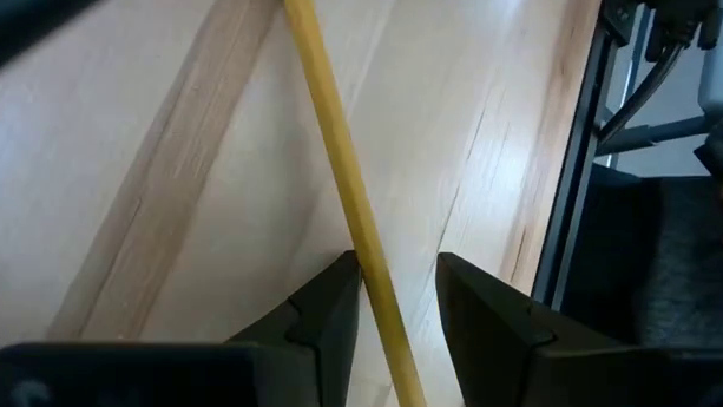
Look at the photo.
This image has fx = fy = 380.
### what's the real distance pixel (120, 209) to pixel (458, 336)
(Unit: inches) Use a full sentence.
Going straight from pixel (120, 209) to pixel (458, 336) covers 3.0 inches.

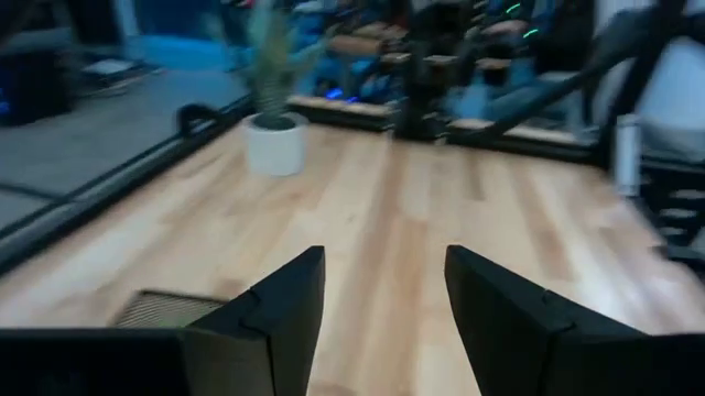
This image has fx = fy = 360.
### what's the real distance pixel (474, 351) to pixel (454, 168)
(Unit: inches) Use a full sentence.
Going straight from pixel (474, 351) to pixel (454, 168) covers 23.1 inches.

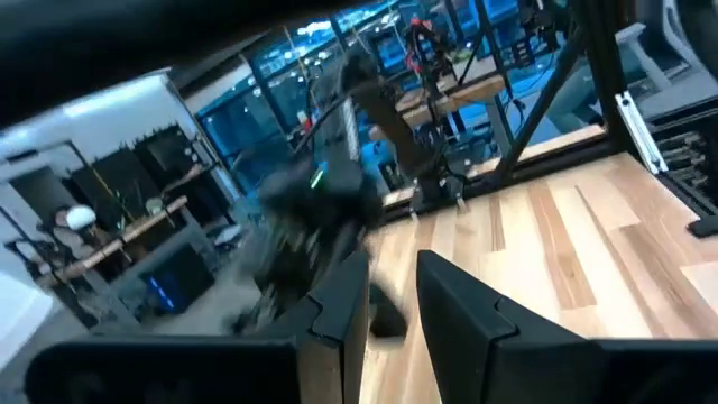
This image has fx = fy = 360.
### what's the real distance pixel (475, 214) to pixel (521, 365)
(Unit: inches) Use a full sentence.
Going straight from pixel (475, 214) to pixel (521, 365) covers 27.5 inches.

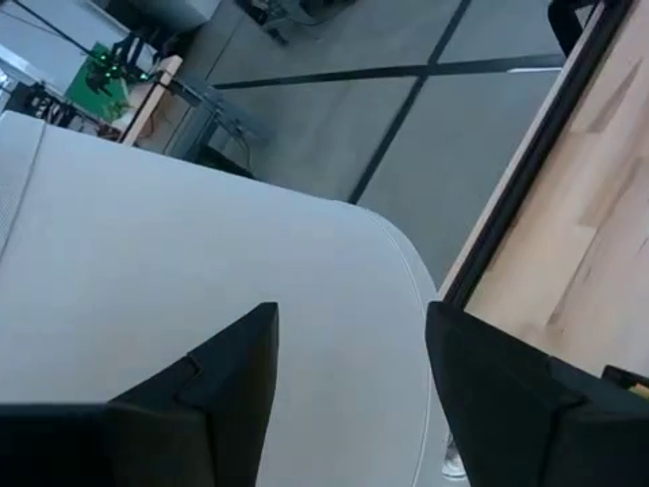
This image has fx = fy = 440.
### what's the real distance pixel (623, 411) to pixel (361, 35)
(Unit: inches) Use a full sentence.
Going straight from pixel (623, 411) to pixel (361, 35) covers 129.2 inches.

